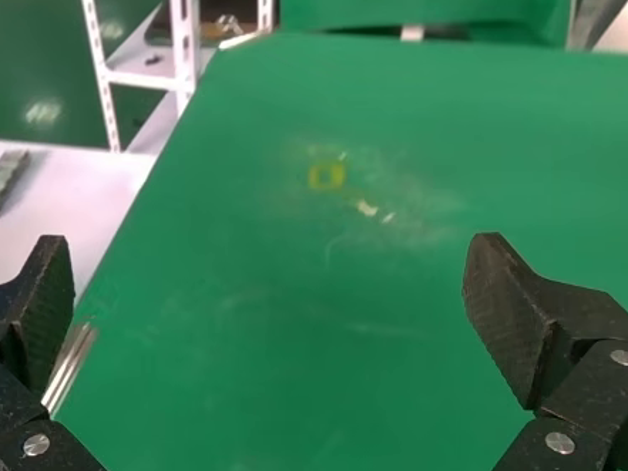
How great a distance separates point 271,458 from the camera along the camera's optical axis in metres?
0.380

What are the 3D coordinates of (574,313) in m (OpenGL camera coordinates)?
(0.050, -0.015, -0.129)

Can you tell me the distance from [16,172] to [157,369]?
44.2 cm

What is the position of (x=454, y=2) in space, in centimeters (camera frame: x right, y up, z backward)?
(31.1, 52.5, -142.7)

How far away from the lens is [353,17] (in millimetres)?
1478

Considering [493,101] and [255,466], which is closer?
[255,466]

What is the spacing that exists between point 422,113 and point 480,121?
59 mm

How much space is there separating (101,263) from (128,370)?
0.107m

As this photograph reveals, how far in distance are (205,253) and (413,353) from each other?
0.580ft

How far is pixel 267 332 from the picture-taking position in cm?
44.8

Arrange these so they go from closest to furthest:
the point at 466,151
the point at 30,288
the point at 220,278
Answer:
the point at 30,288
the point at 220,278
the point at 466,151

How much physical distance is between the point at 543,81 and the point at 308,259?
40.2cm

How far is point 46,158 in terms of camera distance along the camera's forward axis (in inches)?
30.23

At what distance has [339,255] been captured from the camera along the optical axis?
512 millimetres

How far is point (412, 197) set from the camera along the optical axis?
57.3 centimetres

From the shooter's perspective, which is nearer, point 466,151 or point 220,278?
point 220,278

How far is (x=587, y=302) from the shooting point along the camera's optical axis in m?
0.132

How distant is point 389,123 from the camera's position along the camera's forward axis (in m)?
0.658

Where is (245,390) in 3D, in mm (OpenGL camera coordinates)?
(-46, -103, -413)

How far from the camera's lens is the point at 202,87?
687 millimetres

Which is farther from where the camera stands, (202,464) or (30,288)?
(202,464)

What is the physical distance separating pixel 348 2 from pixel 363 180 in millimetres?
999

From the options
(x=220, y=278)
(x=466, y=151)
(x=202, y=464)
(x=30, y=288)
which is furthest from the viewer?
(x=466, y=151)
